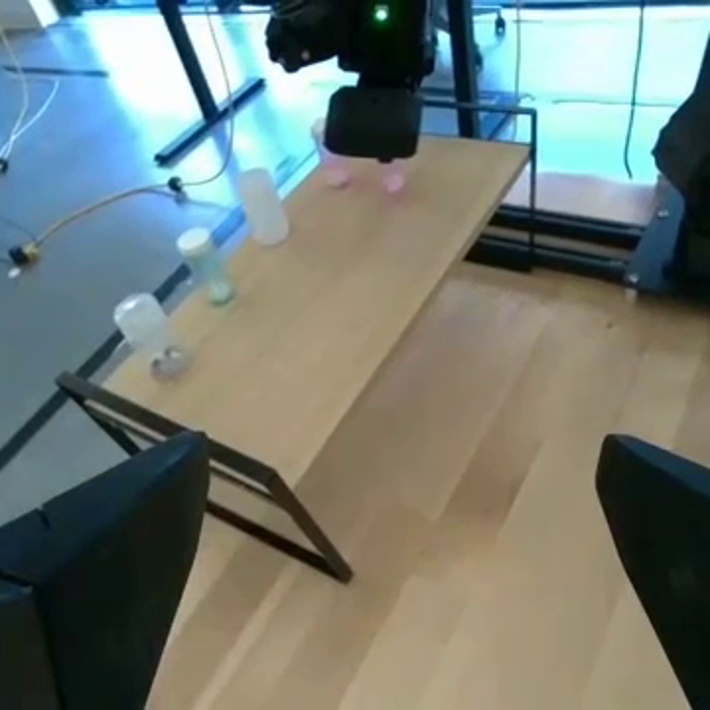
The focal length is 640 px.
To line up with the small bottle at (196, 247), the gripper must shift left.
The camera is separated from the small bottle at (196, 247) by 19.1 in.
